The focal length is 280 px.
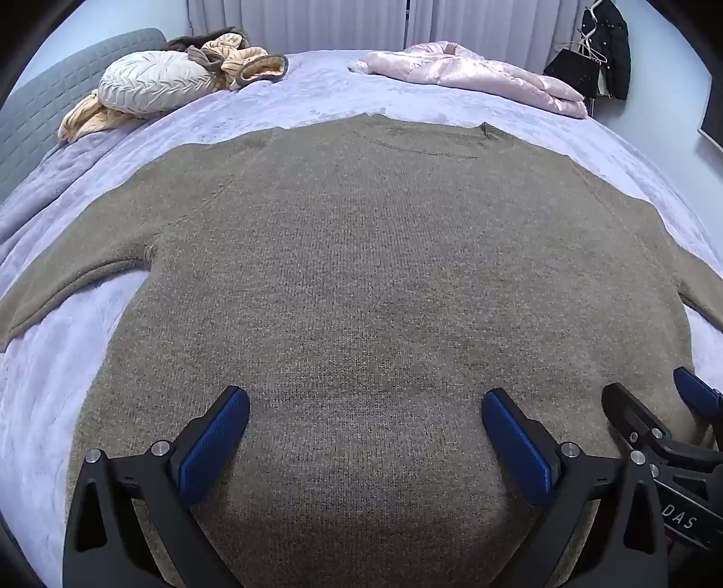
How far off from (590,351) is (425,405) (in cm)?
8.8

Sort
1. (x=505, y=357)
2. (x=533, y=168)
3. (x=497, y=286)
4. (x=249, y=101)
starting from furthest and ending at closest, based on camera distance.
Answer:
1. (x=249, y=101)
2. (x=533, y=168)
3. (x=497, y=286)
4. (x=505, y=357)

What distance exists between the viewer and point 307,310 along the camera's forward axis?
114mm

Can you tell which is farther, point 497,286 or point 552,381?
point 497,286

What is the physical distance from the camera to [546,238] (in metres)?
0.145

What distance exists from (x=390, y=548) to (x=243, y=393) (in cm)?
7.3

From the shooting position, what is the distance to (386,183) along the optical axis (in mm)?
170

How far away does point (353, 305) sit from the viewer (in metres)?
0.115

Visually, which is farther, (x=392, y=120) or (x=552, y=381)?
(x=392, y=120)

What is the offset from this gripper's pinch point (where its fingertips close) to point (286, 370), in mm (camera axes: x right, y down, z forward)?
(-29, -12, -31)

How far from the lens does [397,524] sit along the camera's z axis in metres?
0.068

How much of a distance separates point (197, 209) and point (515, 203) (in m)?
0.217

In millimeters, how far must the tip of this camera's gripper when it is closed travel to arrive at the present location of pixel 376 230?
77

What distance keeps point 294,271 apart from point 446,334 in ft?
0.240

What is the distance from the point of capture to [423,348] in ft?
0.340

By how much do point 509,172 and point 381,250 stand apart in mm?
154

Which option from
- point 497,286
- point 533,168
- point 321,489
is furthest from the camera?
point 533,168

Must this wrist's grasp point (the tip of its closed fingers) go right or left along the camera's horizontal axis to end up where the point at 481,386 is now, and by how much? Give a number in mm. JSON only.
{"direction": "right", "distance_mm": 43}

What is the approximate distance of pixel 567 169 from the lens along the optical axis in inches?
8.23

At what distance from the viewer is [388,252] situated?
133 mm

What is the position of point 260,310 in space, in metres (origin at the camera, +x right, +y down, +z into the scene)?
(-0.045, 0.001, 0.114)

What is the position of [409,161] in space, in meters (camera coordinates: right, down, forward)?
(0.034, -0.113, 0.191)

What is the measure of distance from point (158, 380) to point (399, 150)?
0.229 m

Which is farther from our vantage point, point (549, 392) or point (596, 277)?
point (596, 277)

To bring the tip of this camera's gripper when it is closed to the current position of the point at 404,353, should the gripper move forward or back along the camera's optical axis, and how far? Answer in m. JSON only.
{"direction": "back", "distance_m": 0.028}

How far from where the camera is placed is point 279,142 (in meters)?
0.211

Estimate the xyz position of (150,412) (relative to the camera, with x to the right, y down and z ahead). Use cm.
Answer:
(-8.9, 4.3, 8.5)
